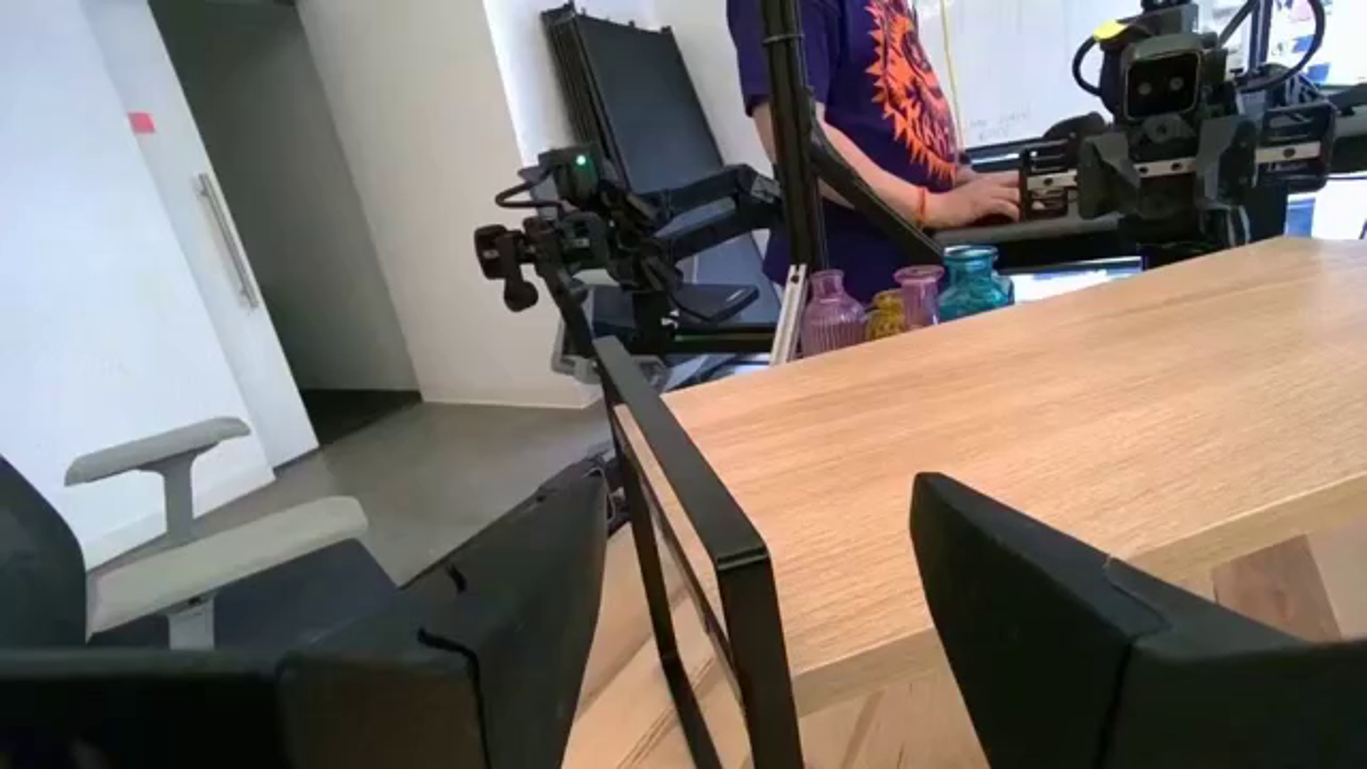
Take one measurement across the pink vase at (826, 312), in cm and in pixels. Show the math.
Physical size ~ 5.5 cm
Endpoints: (804, 312), (863, 312)
Apparent size = 863 - 804 = 59 px
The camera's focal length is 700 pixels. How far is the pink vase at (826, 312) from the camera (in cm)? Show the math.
Depth = focal length * physical size / apparent size = 700 * 5.5 / 59 = 65.3 cm
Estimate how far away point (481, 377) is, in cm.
353.8
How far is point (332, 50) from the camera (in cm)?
304.7
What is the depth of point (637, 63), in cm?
323.1
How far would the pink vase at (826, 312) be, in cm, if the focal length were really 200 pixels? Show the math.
Depth = focal length * physical size / apparent size = 200 * 5.5 / 59 = 18.6 cm
